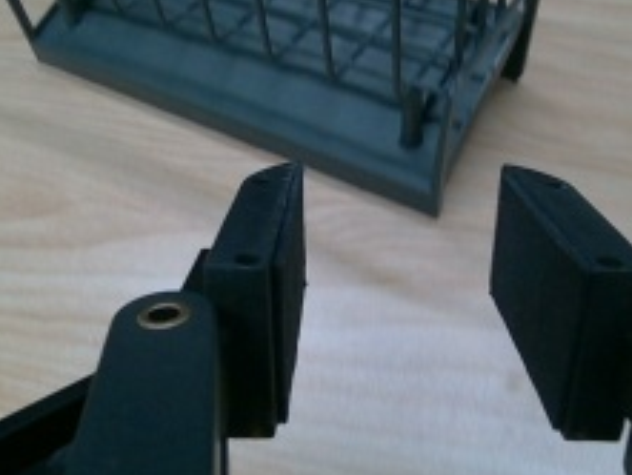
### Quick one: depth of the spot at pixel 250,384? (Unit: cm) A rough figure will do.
Around 8 centimetres.

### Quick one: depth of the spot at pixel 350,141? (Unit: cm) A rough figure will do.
Around 24 centimetres.

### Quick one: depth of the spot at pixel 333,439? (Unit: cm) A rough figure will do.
Around 19 centimetres.

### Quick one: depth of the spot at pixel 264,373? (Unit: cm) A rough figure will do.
Around 8 centimetres.

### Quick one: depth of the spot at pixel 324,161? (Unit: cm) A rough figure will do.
Around 25 centimetres.

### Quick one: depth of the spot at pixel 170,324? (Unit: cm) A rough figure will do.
Around 7 centimetres.

